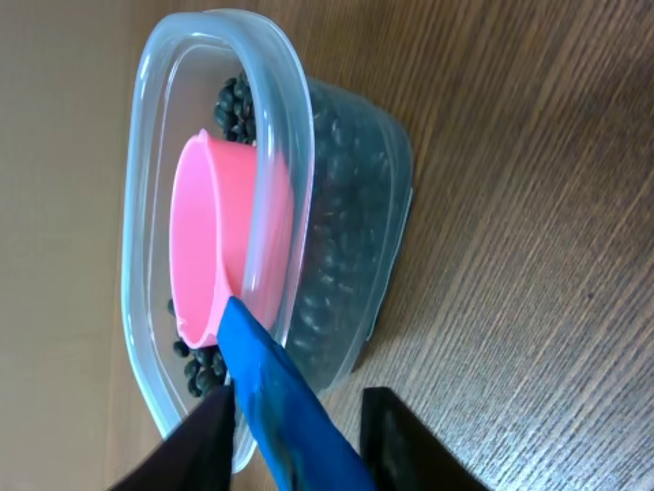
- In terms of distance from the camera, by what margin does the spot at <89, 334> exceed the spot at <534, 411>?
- around 15.5 in
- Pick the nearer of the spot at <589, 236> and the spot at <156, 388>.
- the spot at <589, 236>
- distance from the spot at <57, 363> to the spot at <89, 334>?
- around 1.9 in
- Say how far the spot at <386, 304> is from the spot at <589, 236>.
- around 3.1 in
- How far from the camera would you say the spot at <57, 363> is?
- around 20.6 in
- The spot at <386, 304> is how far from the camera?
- around 7.2 in
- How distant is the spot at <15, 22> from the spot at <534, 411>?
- around 18.8 in
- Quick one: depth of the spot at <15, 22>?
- around 14.6 in
